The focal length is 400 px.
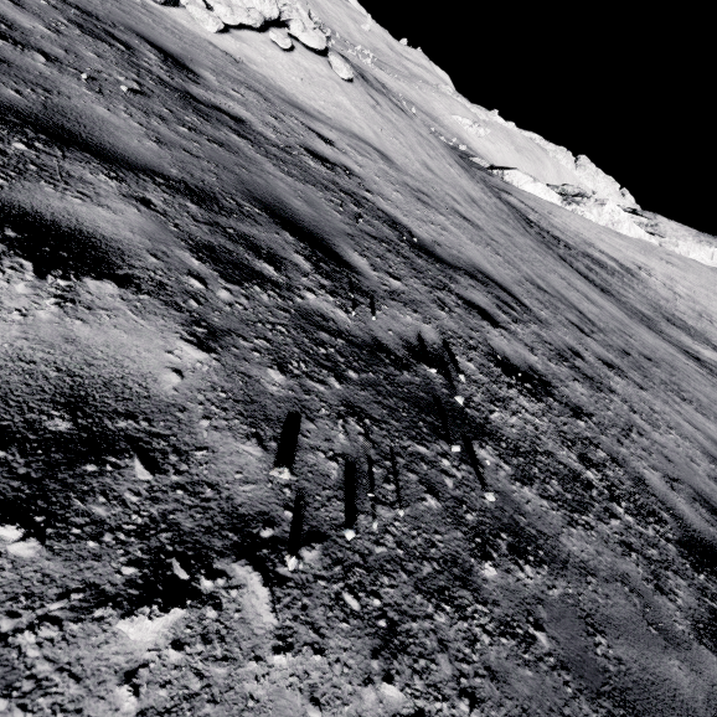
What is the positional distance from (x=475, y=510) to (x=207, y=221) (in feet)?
7.59

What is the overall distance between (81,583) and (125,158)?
260 centimetres

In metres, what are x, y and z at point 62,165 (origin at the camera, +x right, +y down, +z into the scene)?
(-1.60, -1.04, 2.09)

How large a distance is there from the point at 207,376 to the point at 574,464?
2973 mm

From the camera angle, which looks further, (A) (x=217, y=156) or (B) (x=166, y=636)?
(A) (x=217, y=156)

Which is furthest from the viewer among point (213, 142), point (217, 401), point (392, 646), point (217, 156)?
point (213, 142)

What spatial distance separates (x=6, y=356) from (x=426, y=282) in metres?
3.67

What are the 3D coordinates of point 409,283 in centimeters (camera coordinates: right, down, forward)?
(50, -74, 396)

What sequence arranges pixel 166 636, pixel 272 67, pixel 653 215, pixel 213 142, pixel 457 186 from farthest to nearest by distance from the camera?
pixel 653 215 > pixel 457 186 > pixel 272 67 > pixel 213 142 > pixel 166 636

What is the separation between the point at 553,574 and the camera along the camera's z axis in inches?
76.3

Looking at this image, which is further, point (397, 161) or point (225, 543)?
point (397, 161)

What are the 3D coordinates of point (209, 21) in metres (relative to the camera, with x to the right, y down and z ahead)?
(-2.95, -6.61, 7.72)

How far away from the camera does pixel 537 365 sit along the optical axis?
178 inches

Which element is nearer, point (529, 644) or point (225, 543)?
point (225, 543)

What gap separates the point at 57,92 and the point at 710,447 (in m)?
9.92

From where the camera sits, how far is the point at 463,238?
7118 mm

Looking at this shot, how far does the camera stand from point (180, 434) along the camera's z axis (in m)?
1.29

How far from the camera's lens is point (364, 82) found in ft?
37.8

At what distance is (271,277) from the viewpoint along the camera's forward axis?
251 centimetres

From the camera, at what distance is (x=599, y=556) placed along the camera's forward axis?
236 centimetres

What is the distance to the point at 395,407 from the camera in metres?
2.23

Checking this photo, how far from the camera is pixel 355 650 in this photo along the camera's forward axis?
3.58 ft

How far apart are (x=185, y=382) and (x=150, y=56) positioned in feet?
17.6
